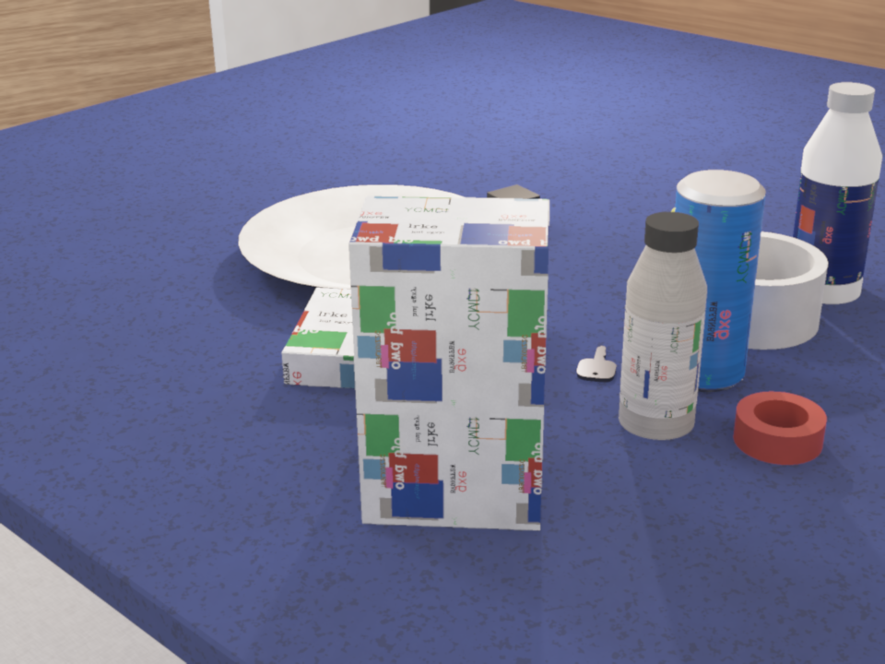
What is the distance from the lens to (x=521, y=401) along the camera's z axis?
63.5 centimetres

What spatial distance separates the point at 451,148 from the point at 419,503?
0.622 meters

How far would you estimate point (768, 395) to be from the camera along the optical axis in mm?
759

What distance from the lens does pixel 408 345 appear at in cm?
62.5

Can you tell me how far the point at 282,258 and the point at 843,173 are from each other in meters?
0.420

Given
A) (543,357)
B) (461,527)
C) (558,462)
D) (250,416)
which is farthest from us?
(250,416)

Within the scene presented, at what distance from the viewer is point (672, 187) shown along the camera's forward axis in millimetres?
1125

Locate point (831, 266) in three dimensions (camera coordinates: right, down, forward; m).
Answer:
(0.280, -0.047, 0.899)

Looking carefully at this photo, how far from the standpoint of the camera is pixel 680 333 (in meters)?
0.718

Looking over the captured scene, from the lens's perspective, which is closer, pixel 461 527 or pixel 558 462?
pixel 461 527

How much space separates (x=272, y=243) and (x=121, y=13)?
2623 mm

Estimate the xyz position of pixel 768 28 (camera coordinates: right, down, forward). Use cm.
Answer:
(40.2, -37.5, 154.1)

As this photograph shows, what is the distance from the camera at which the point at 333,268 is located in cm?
96.7

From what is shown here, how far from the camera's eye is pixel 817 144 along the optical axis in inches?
34.48

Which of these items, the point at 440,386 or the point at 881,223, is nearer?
the point at 440,386

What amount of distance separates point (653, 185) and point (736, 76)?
14.97 inches

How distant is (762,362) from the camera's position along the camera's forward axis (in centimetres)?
83.4

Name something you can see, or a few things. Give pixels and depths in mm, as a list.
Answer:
- bottle [841,189]: 871 mm
